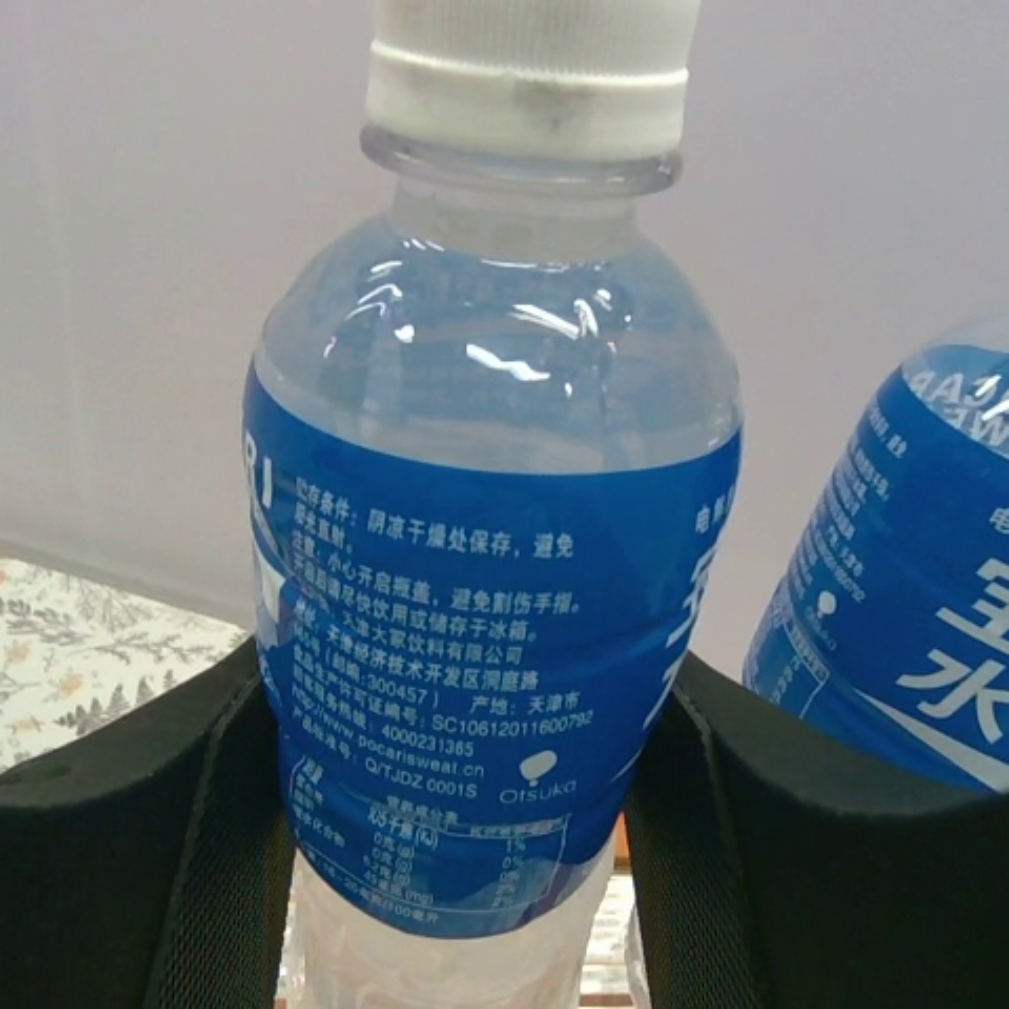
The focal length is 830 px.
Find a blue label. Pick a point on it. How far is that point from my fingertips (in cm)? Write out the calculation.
Where the fingertips would meet: at (466, 620), depth ≈ 14.9 cm
Blue label: at (476, 631), depth ≈ 7.8 cm
Forward = object depth − fingertip depth = 7.8 − 14.9 = -7.1 cm
Right of the fingertips ≈ 0.2 cm
Down from the fingertips ≈ -0.8 cm
Straight-line distance = √(forward² + right² + down²) = √((-7.1)² + 0.2² + (-0.8)²) = 7.1 cm
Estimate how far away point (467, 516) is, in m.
0.073
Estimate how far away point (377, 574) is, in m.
0.077
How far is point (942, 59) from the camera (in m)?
0.408
